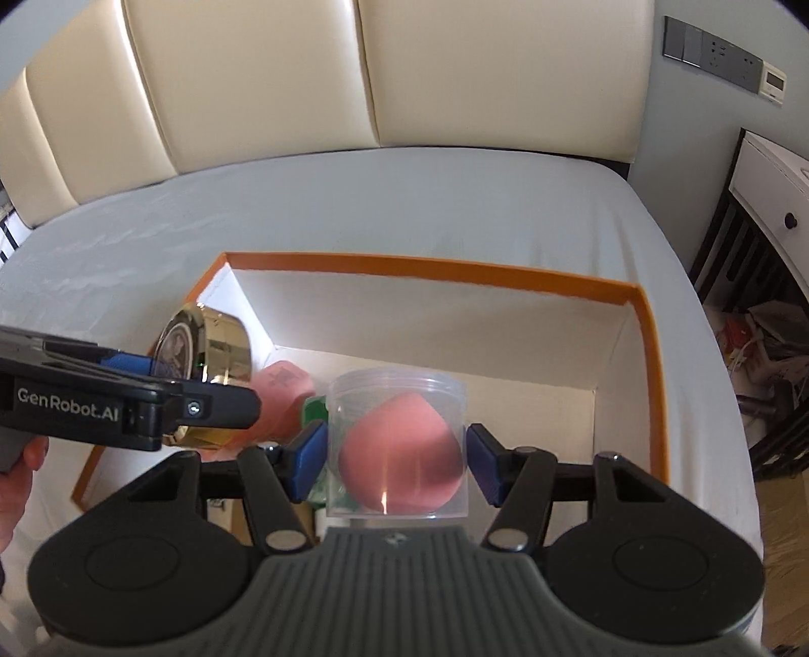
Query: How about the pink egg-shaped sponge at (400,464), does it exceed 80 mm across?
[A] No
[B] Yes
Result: A
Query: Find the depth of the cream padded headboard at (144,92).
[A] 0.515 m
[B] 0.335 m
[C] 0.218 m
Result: A
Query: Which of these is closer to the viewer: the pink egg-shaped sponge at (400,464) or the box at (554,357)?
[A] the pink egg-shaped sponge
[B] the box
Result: A
